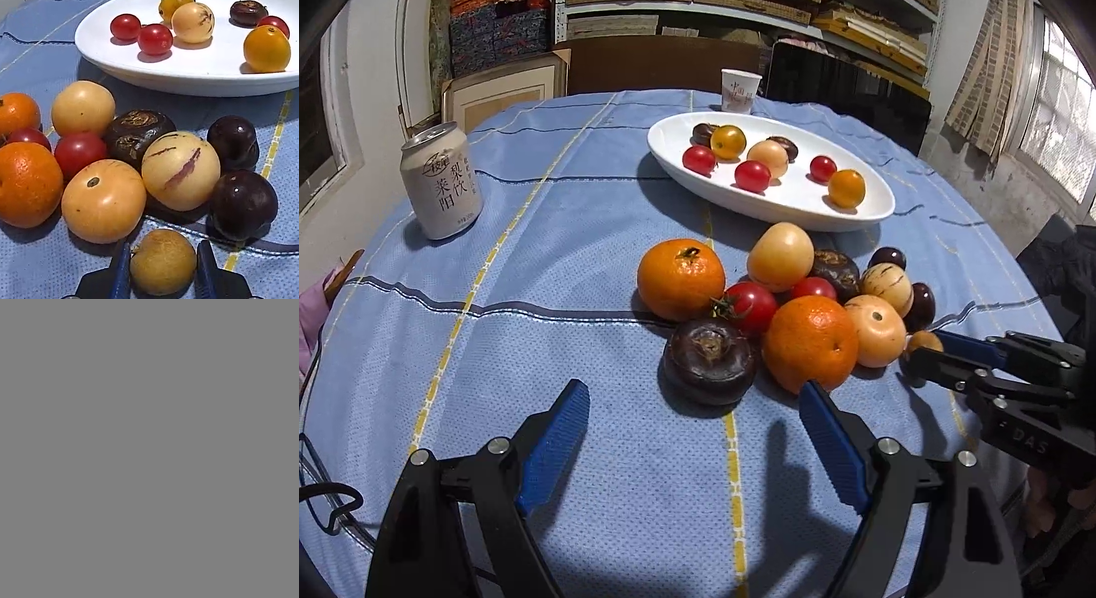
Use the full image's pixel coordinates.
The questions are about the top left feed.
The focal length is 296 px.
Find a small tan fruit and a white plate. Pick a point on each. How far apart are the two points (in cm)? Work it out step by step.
Small tan fruit: at (163, 265), depth ≈ 11.3 cm
White plate: at (211, 83), depth ≈ 16.9 cm
Gap in the image plane ≈ 9.4 cm
Depth gap = 16.9 − 11.3 = 5.6 cm
Distance = √(gap in the image plane² + depth gap²) = √(9.4² + 5.6²) = 10.9 cm
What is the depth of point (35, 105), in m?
0.199
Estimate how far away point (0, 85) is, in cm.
27.9
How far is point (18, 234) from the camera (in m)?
0.155
